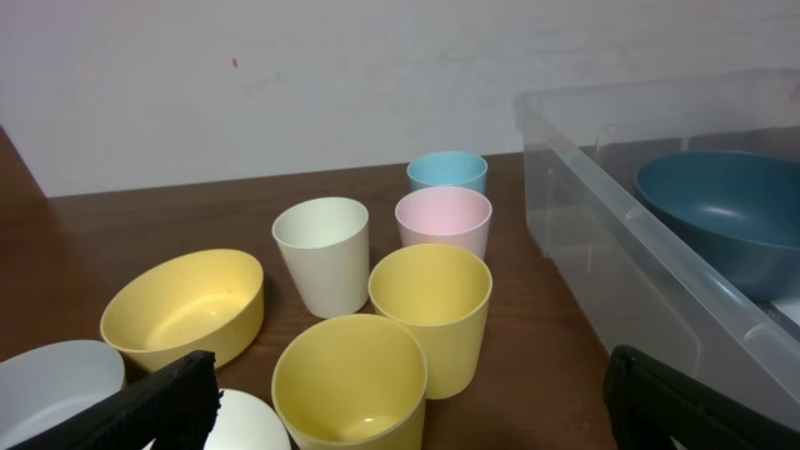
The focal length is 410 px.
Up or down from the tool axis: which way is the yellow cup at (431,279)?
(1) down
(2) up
(1) down
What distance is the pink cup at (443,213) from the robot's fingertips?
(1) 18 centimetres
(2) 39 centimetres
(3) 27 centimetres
(3) 27 centimetres
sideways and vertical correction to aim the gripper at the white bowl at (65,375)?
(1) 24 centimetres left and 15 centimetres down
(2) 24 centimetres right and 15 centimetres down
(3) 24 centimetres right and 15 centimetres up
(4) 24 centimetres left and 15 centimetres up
(1) 24 centimetres left and 15 centimetres down
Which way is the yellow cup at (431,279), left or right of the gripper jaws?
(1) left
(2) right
(2) right
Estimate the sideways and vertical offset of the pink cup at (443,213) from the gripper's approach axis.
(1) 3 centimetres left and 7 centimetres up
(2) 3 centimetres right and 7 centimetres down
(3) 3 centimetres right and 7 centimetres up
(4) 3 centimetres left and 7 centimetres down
(2) 3 centimetres right and 7 centimetres down
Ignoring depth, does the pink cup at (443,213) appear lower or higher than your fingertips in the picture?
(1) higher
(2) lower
(1) higher
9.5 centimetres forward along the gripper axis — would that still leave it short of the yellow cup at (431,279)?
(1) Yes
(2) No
(1) Yes
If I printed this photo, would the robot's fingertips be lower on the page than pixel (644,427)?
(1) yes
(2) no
(2) no
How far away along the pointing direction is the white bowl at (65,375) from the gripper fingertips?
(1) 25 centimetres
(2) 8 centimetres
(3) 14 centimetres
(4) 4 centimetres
(3) 14 centimetres
